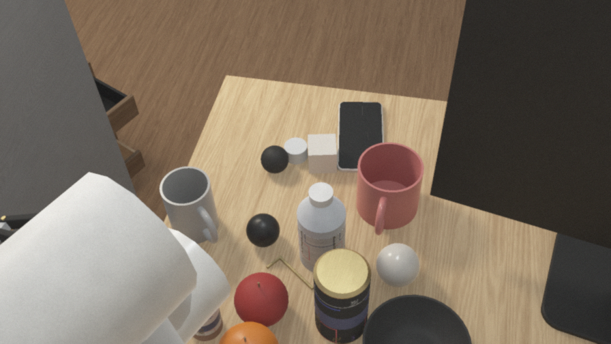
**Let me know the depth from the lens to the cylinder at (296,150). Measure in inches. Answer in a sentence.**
That's 39 inches.

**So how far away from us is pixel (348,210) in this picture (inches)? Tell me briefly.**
Roughly 37 inches from the viewpoint.

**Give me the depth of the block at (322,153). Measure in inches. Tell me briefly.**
Depth: 38 inches.

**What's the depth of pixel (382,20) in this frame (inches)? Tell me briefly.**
Looks like 103 inches.

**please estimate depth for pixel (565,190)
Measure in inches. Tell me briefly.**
Around 29 inches.

